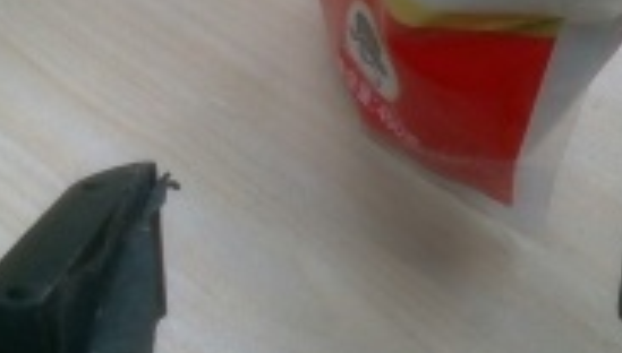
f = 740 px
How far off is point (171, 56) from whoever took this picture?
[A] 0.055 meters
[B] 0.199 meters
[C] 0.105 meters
B
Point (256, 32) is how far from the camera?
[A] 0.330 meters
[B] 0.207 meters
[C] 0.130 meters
B
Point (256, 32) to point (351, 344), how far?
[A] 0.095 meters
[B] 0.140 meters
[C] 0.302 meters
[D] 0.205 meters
A
